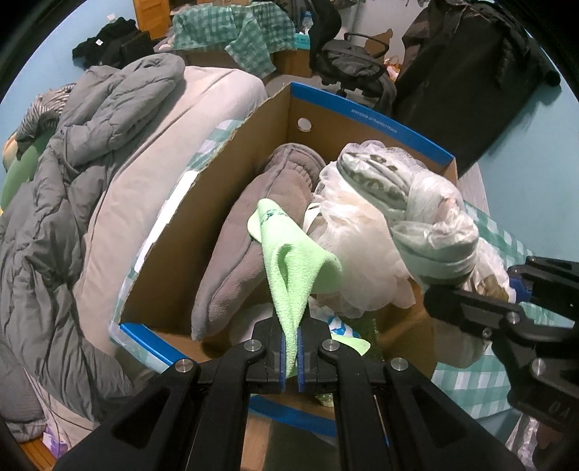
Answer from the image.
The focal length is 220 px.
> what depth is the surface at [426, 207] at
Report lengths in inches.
Around 3.2 inches
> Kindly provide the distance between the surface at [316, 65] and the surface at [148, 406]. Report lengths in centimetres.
Around 133.0 centimetres
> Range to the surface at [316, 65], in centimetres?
Around 89.5 centimetres
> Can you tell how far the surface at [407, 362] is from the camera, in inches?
Around 2.5 inches
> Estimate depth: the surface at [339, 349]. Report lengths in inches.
Around 3.0 inches
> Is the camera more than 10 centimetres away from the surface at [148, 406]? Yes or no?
No
